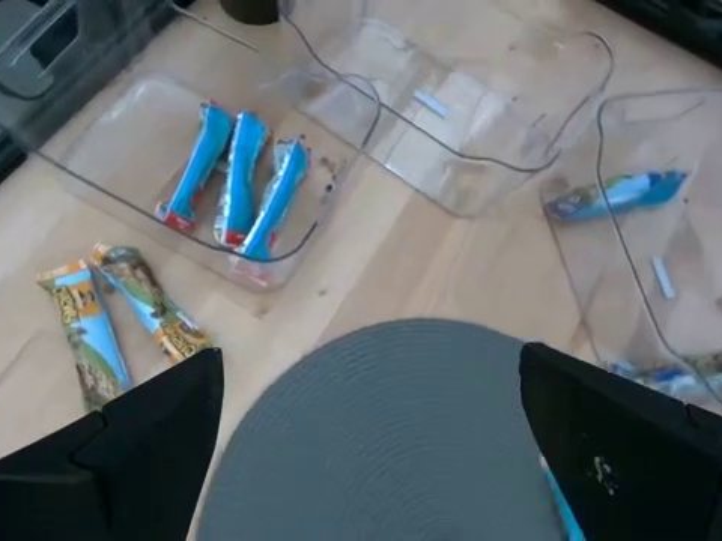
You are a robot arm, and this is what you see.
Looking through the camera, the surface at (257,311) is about 40.6 cm away.
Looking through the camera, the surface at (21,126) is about 38.2 cm away.
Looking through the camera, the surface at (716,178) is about 54.8 cm away.
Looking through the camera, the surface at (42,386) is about 35.4 cm away.
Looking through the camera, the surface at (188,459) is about 8.3 cm away.
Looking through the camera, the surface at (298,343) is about 40.3 cm away.
